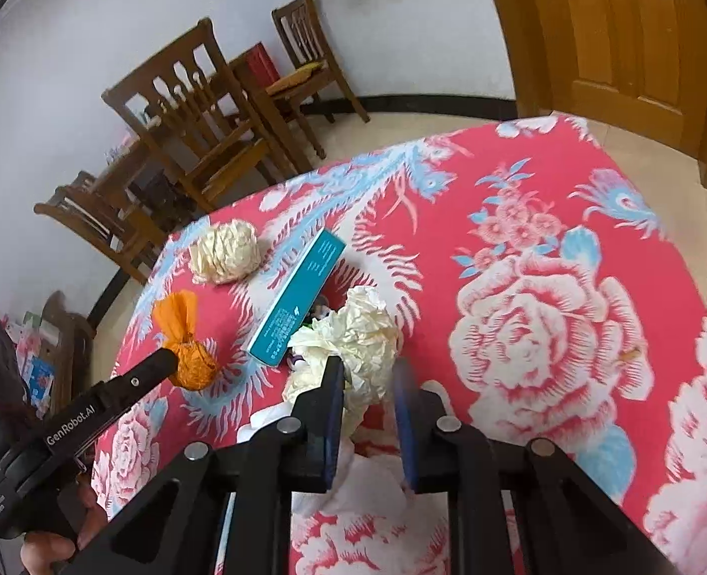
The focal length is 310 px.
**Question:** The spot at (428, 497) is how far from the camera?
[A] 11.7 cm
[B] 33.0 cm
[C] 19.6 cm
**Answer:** [A]

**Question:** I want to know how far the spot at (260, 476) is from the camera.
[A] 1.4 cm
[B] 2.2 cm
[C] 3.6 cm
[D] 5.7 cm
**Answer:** [D]

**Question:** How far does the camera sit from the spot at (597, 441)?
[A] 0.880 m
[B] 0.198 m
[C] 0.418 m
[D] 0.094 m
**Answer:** [D]

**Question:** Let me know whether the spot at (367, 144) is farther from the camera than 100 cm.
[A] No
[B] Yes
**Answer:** [B]

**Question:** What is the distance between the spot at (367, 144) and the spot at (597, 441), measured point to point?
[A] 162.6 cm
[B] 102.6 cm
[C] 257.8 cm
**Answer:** [A]

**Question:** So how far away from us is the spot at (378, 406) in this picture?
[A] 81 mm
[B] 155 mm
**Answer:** [B]

